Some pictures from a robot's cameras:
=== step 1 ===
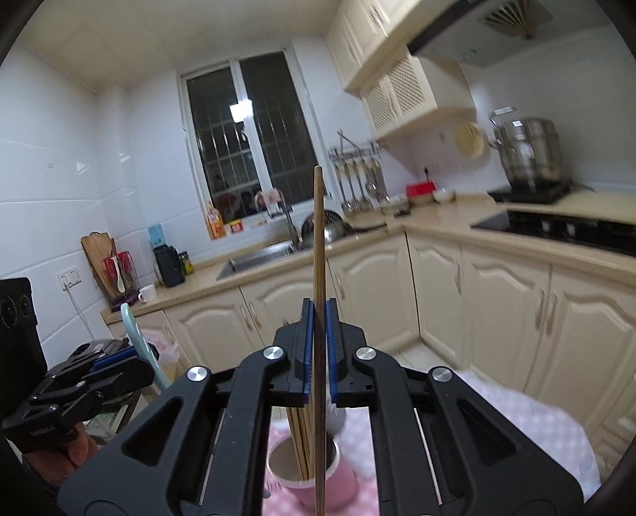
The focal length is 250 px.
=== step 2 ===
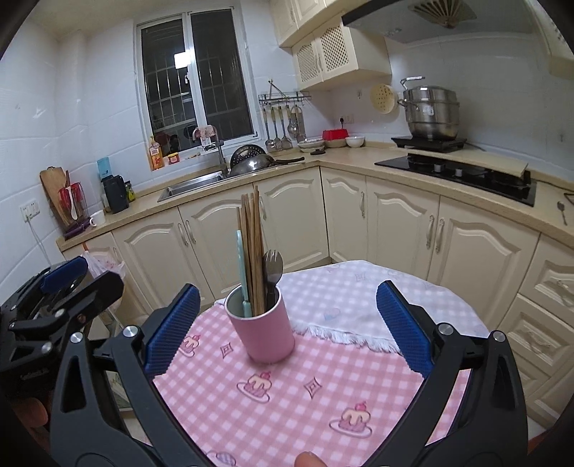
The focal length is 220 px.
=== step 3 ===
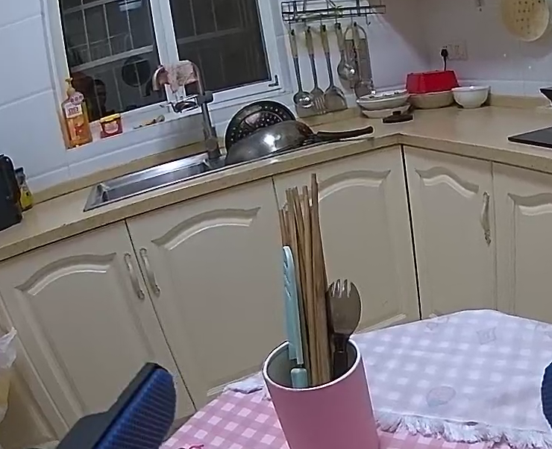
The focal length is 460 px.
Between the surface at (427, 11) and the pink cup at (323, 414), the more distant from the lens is the surface at (427, 11).
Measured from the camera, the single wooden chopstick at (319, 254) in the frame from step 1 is 0.14 metres away.
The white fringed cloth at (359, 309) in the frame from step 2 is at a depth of 0.36 metres.
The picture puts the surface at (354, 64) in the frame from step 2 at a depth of 1.03 metres.
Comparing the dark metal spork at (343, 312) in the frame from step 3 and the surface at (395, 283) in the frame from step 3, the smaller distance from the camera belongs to the dark metal spork at (343, 312) in the frame from step 3.
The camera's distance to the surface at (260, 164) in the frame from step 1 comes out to 1.64 metres.
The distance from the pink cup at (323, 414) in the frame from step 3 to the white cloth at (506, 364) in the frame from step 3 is 0.23 metres.
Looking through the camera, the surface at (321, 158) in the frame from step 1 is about 1.70 metres away.
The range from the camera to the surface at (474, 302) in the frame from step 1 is 0.82 metres.
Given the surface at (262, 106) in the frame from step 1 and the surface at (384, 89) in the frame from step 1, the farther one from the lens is the surface at (262, 106) in the frame from step 1.
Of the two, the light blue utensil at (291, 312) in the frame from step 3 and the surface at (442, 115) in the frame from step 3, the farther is the surface at (442, 115) in the frame from step 3.
